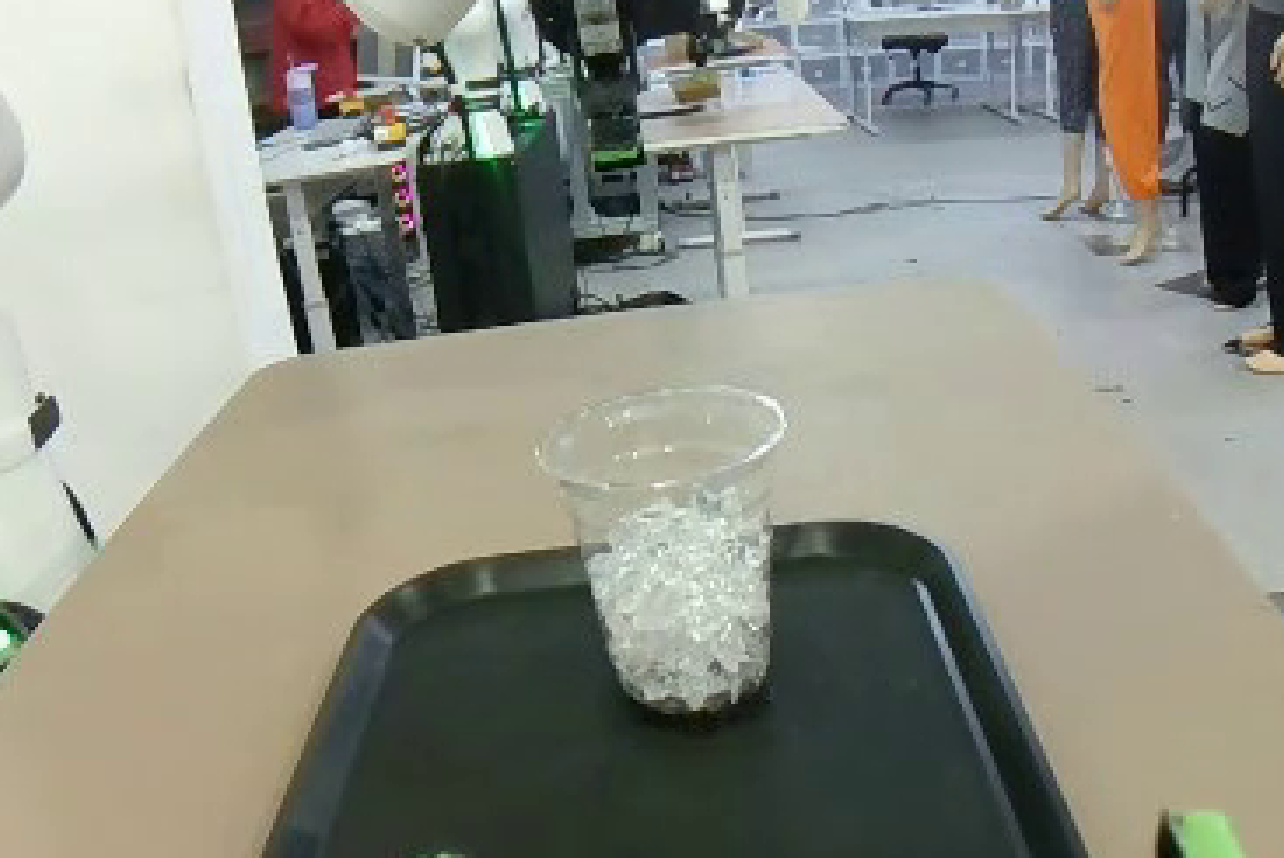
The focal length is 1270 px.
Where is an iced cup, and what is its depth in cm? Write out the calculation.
Position in the image: (662, 562)
Endpoints: (662, 390), (662, 712)
Size in the image = 712 − 390 = 322 px
Real size ≈ 11.8 cm
Distance from the camera = focal length × real size ÷ size in the image = 1270 × 11.8 ÷ 322 = 46.5 cm
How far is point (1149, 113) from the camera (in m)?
4.172
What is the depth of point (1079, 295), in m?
3.974
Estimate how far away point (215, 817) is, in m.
0.434
